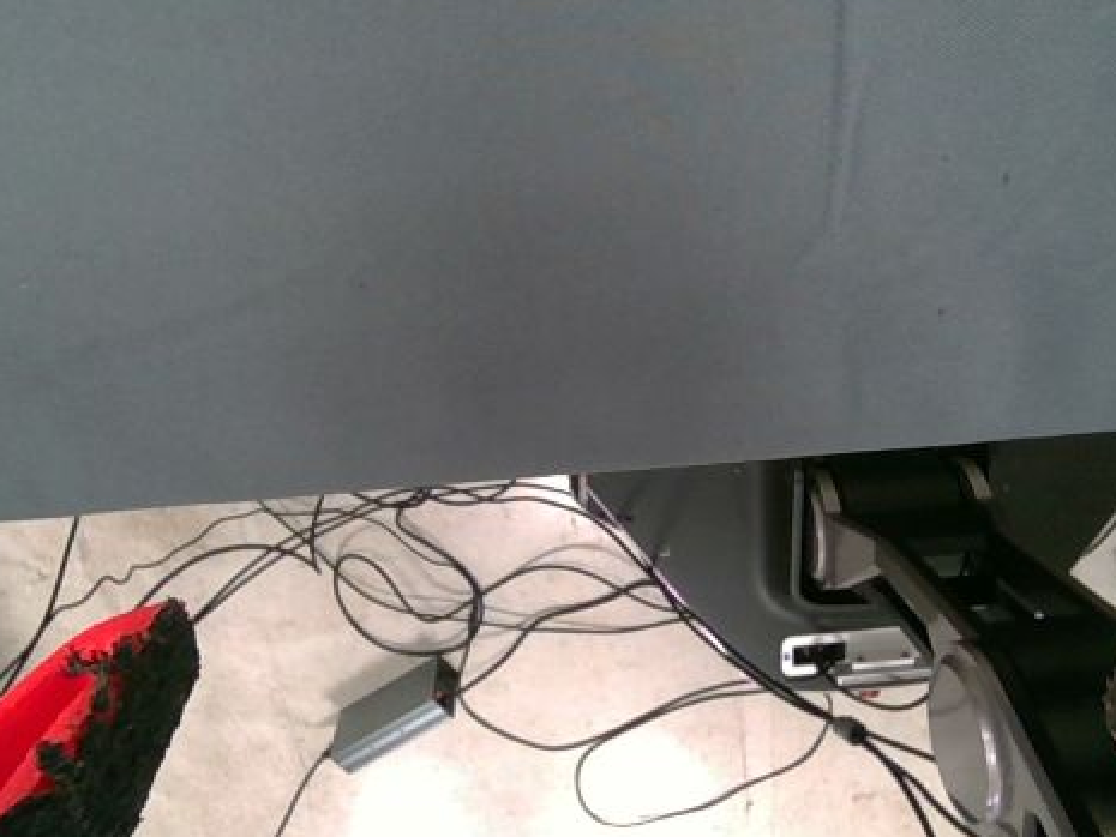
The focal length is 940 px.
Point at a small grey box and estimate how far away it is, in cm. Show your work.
Pixel: (414, 703)
Endpoints: (332, 748), (456, 679)
Size in the image = sqrt((456 - 332)^2 + (748 - 679)^2) = 142 px
Actual size: about 21.7 cm
Depth = focal length * actual size / size in the image = 940 * 21.7 / 142 = 143.6 cm
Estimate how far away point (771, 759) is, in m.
1.61
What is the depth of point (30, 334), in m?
0.25
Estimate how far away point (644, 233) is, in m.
0.24
